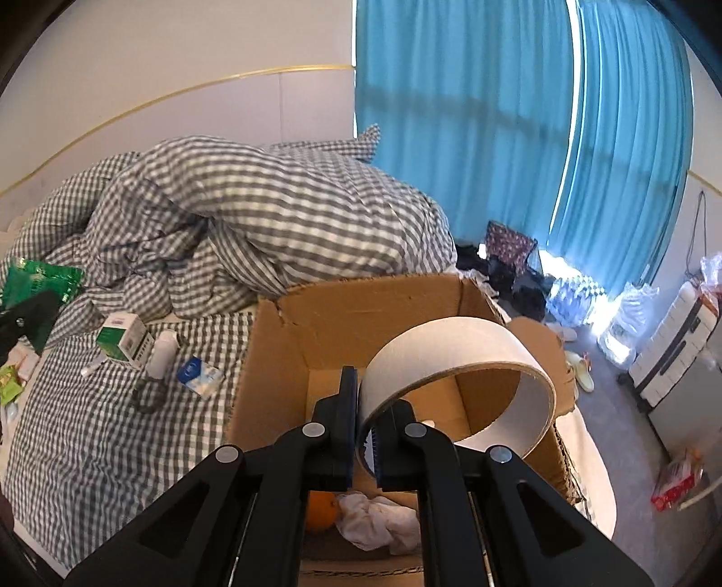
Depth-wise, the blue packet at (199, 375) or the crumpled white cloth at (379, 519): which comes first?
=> The crumpled white cloth.
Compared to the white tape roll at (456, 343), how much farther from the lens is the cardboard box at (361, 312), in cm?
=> Approximately 25.4 centimetres.
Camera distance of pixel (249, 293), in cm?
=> Approximately 49.4 centimetres.
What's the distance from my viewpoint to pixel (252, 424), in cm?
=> Approximately 21.1 centimetres.
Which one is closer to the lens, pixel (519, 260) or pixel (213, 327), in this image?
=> Pixel (213, 327).
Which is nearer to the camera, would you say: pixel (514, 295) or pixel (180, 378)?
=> Pixel (180, 378).
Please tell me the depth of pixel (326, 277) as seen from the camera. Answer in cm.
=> Approximately 32.1 centimetres.
